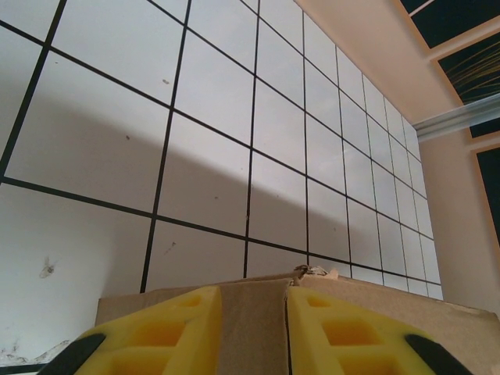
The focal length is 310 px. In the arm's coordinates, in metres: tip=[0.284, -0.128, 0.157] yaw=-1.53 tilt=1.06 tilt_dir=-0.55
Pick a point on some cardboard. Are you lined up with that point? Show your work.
Cardboard: pixel (254, 348)
Spot straight below the gripper: (250, 301)
Error right in the image: about 0.004 m
Error up in the image: about -0.013 m
Image right, in the arm's axes = (cos(yaw), sin(yaw)) = (cos(-1.53), sin(-1.53)) = (0.041, -0.999)
Image up, in the arm's axes = (-sin(yaw), cos(yaw)) = (0.999, 0.041)
Move = error right * image right + error up * image up = 0.004 * (0.041, -0.999) + (-0.013) * (0.999, 0.041) = (-0.013, -0.005) m
Target = tip + move = (0.284, -0.128) + (-0.013, -0.005) = (0.271, -0.133) m
Length of the move = sqrt((-0.013)^2 + (-0.005)^2) = 0.014 m
Lined up (within 0.02 m)? 0.014 < 0.02, so yes
